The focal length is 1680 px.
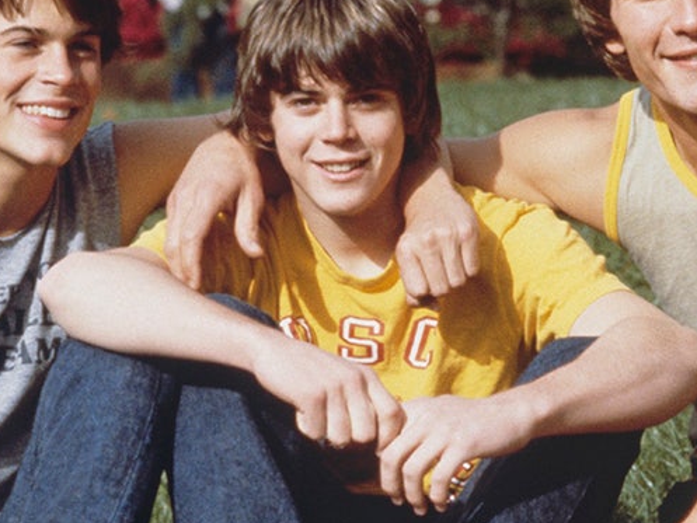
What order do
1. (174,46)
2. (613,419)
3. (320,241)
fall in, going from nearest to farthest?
(613,419) < (320,241) < (174,46)

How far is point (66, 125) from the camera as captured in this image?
3002mm

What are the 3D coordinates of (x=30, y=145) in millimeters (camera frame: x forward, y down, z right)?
(2982, -205, -563)

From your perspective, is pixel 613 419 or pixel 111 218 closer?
pixel 613 419

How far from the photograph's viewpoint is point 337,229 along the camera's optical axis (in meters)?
2.97

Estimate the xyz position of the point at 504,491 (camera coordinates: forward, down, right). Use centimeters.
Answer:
(259, 36, 24)

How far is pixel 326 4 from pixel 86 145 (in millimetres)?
621

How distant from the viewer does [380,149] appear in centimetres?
290

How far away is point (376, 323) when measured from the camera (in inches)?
115

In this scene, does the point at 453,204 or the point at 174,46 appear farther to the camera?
the point at 174,46

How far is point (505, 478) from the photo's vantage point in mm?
2598

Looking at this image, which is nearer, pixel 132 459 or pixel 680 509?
pixel 132 459

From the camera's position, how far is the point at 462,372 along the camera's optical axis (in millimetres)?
2907

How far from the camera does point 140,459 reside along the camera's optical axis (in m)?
2.57

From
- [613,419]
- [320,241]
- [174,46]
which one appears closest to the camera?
[613,419]

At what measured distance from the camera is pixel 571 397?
8.20 ft

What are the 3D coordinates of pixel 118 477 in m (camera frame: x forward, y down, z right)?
(2.55, 0.33, -0.35)

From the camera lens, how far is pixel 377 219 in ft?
9.79

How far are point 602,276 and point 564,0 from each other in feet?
48.5

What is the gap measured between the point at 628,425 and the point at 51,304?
3.13ft

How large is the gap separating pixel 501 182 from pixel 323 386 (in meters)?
0.86

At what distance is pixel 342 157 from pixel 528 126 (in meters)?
0.50

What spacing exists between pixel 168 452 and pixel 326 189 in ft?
1.77
